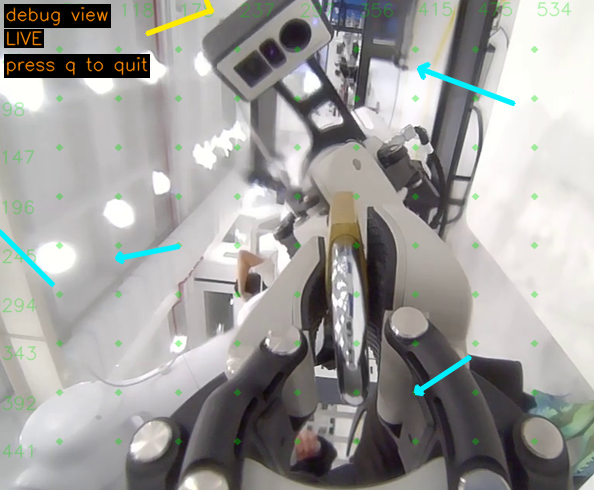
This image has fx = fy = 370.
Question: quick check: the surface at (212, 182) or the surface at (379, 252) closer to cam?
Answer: the surface at (379, 252)

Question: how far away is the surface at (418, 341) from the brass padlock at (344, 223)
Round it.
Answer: 5 cm

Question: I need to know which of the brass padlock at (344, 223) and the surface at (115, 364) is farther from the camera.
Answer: the surface at (115, 364)

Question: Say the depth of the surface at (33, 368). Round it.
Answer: 398 cm

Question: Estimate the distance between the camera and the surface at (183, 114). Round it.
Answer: 522 cm

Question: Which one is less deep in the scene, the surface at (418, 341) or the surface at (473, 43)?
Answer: the surface at (418, 341)

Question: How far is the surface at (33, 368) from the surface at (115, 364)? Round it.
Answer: 75 cm

